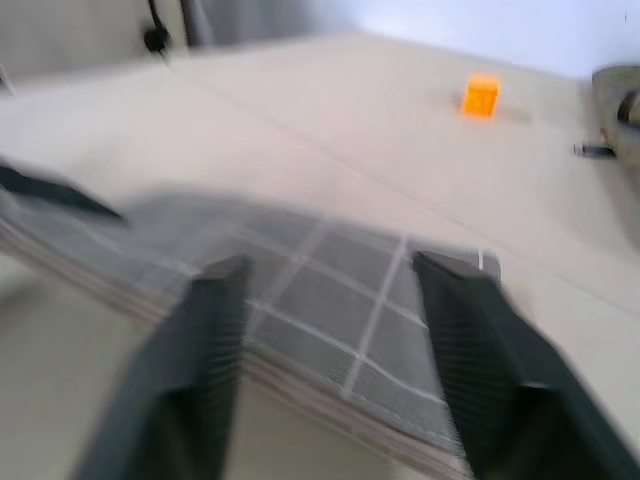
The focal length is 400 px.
Depth to the spot at pixel x=227, y=265, please.
Options: 90 mm | 130 mm | 62 mm

90 mm

Depth to the spot at pixel x=481, y=240, please.
Options: 262 mm | 473 mm | 145 mm | 80 mm

262 mm

Depth to the spot at pixel x=215, y=272, please.
Options: 391 mm | 182 mm | 39 mm | 85 mm

85 mm

Depth to the spot at pixel x=528, y=120, please.
Options: 274 mm | 649 mm | 422 mm

422 mm

Depth to the spot at pixel x=608, y=135, please.
Options: 89 mm | 182 mm | 44 mm | 371 mm

371 mm

Depth to the spot at pixel x=348, y=30, please.
Options: 343 mm | 532 mm | 826 mm

826 mm

What's the distance between the spot at pixel x=215, y=272 and the spot at pixel x=608, y=135?
Options: 855 mm | 215 mm | 428 mm

428 mm

